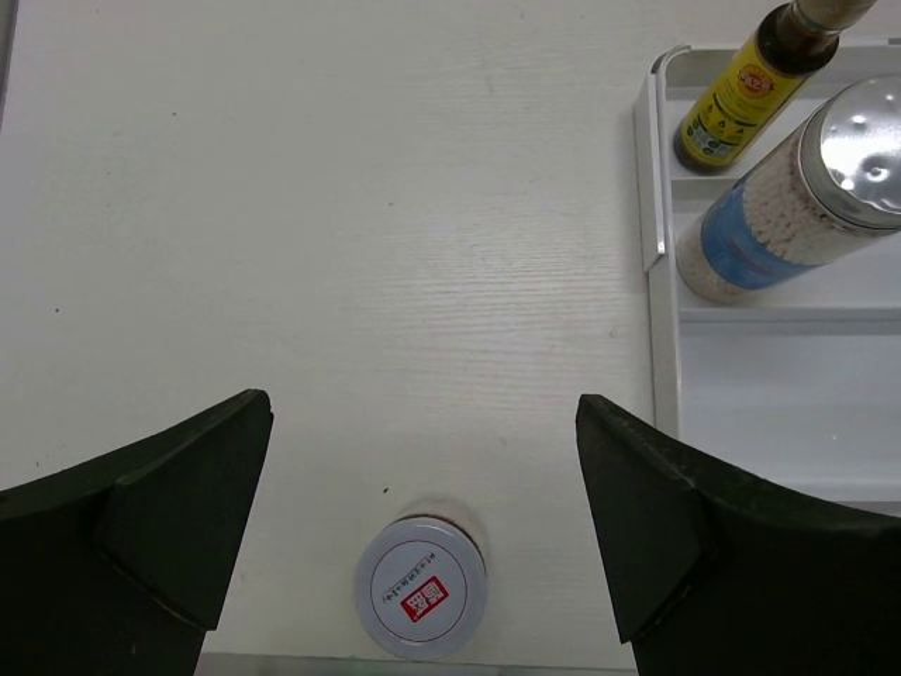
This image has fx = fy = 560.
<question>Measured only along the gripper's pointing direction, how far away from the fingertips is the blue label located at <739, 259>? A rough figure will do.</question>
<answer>It's 0.13 m.</answer>
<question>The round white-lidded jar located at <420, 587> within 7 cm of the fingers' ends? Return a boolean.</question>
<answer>false</answer>
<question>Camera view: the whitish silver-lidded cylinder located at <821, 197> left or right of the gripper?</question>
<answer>Easy: right.</answer>
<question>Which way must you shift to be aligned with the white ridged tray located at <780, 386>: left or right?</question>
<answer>That's right.</answer>
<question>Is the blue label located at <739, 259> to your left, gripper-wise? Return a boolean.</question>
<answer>false</answer>
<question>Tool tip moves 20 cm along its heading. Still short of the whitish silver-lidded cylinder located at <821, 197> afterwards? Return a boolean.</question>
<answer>false</answer>
